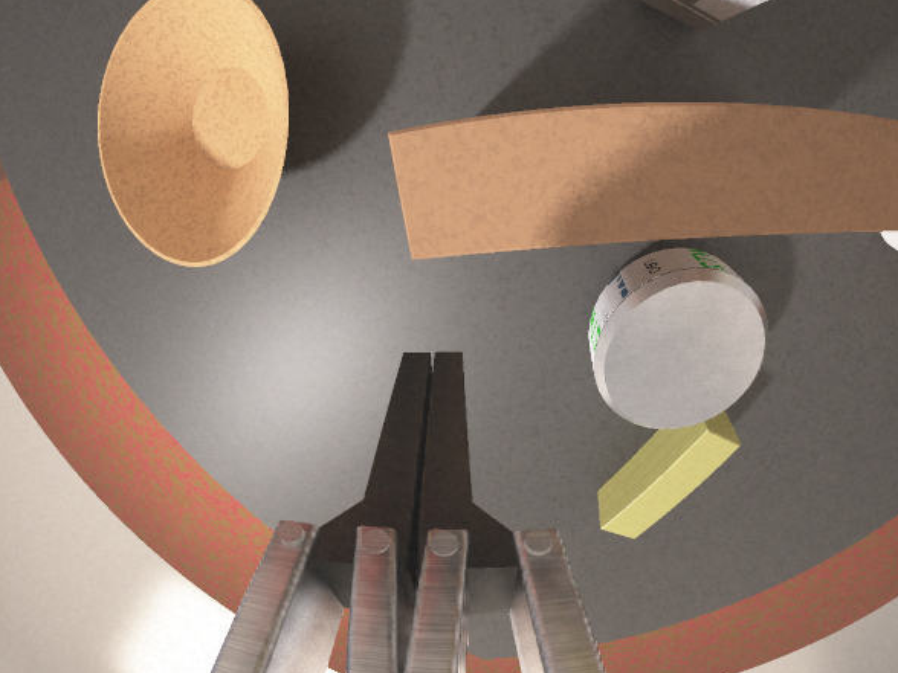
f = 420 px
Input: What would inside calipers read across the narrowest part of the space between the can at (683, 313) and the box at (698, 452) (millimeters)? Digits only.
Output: 5
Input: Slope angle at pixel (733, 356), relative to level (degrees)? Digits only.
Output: 0
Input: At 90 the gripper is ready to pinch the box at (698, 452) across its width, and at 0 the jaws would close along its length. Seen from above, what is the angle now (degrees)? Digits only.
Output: 65
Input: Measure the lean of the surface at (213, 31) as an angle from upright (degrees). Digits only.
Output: 44
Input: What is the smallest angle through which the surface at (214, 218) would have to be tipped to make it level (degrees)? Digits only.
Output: 47
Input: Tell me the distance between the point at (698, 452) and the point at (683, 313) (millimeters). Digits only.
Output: 87
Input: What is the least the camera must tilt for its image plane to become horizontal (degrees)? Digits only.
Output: 32
